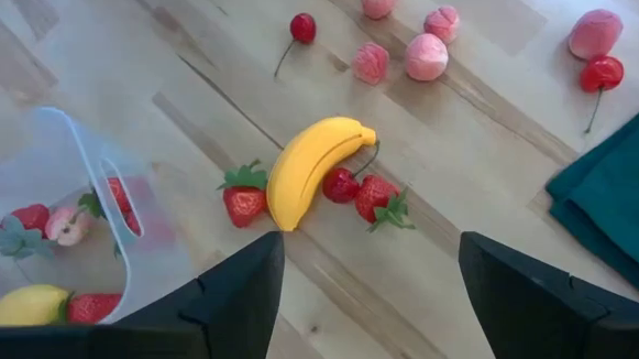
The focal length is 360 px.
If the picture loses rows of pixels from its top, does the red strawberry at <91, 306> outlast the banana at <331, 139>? Yes
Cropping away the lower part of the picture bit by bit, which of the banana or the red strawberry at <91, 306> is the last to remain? The banana
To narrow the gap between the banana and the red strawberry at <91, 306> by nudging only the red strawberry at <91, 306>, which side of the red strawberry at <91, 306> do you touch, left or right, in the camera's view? Left
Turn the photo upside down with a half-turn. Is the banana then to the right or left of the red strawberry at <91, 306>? Left
